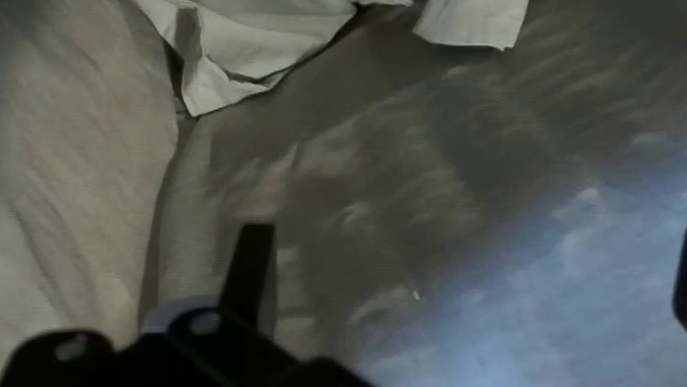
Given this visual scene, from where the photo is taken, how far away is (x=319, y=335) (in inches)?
12.40

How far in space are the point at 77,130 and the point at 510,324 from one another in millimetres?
234

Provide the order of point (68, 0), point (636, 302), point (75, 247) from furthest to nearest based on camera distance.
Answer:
point (68, 0) > point (75, 247) > point (636, 302)

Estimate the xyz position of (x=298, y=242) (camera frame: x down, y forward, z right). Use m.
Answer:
(0.024, 0.362, -0.022)

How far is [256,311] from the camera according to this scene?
126 mm

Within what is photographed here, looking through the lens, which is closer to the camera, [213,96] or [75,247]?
[75,247]

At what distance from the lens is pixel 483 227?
12.31 inches

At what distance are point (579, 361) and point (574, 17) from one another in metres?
0.20

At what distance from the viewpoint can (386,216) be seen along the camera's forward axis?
1.130 feet

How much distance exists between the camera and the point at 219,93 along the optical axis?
0.48 metres

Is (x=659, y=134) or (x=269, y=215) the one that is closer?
(x=659, y=134)

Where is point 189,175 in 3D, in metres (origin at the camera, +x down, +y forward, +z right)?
(-0.011, 0.443, -0.092)

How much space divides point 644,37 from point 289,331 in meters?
0.21

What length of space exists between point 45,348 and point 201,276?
263 mm

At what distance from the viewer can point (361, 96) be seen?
1.388 ft

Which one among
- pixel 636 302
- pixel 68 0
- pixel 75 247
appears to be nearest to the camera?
pixel 636 302

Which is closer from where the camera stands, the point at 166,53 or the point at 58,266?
the point at 58,266

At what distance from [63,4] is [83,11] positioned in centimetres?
2.0

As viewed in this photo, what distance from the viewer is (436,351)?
28.2cm

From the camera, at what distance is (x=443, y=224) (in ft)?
1.07

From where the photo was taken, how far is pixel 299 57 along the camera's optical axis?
1.586ft

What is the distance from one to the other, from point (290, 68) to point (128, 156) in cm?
12.8

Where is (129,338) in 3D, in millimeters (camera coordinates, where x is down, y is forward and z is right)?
(67, 345, -99)
